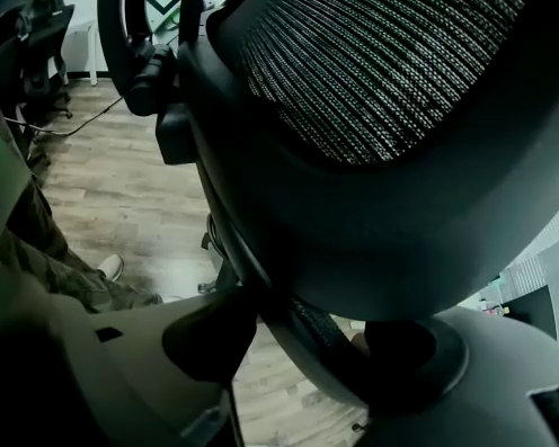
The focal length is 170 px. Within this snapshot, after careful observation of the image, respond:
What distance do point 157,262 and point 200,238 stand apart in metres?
0.28

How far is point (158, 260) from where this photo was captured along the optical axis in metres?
0.89

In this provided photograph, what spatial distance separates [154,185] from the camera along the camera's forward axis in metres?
1.04

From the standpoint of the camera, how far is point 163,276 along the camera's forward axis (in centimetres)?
86.8

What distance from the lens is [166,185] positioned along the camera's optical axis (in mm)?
1069

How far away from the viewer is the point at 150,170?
3.461 ft

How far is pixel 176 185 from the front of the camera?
3.602ft

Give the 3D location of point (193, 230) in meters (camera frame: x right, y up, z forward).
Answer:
(-0.537, -0.049, 1.036)

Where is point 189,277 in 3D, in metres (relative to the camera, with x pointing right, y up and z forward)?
(-0.504, -0.307, 0.920)

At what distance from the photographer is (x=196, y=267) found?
0.96 m

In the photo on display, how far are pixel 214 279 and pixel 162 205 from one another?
0.57m

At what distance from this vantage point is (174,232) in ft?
3.23

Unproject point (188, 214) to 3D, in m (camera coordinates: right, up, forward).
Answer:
(-0.585, 0.048, 1.061)

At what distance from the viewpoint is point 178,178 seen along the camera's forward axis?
112.4 cm
